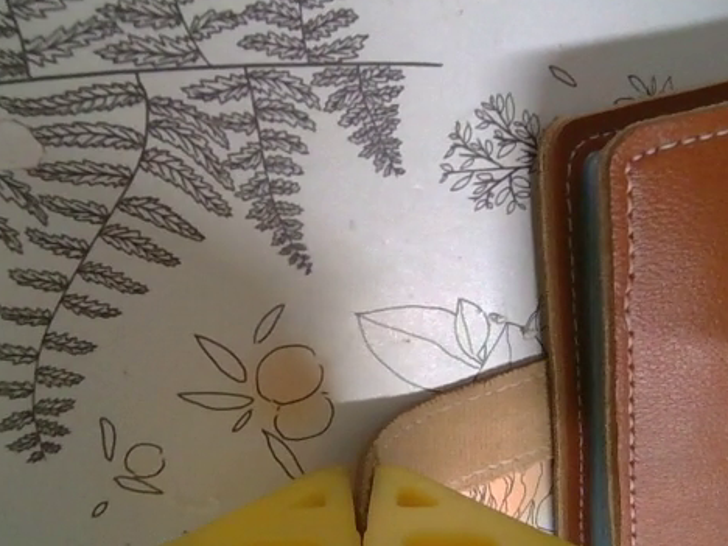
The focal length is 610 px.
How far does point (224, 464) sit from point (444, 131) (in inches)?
2.39

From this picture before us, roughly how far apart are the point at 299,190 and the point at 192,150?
0.051 feet

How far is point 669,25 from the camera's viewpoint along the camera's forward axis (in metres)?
0.098

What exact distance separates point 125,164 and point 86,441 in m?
0.040

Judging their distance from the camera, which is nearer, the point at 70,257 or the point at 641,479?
the point at 70,257

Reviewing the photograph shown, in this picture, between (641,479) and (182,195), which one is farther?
(641,479)

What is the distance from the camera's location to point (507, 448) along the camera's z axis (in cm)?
10.9

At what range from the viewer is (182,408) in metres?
0.088

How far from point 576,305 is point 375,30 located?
0.177 feet

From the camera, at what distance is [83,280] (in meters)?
0.078

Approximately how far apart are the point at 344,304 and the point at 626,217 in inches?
1.67

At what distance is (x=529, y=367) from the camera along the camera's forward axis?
10.7 centimetres

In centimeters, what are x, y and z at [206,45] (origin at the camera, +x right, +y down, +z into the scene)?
(-2.0, -2.8, 7.5)

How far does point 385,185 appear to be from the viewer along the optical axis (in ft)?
0.292

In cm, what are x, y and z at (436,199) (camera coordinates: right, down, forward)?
(1.1, -1.1, 9.3)

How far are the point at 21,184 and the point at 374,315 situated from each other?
52 mm

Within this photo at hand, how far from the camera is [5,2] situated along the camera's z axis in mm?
66

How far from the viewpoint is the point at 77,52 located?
0.231 feet

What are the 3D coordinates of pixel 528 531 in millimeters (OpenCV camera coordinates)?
(19, 30, 70)

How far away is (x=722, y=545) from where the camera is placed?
0.110 m
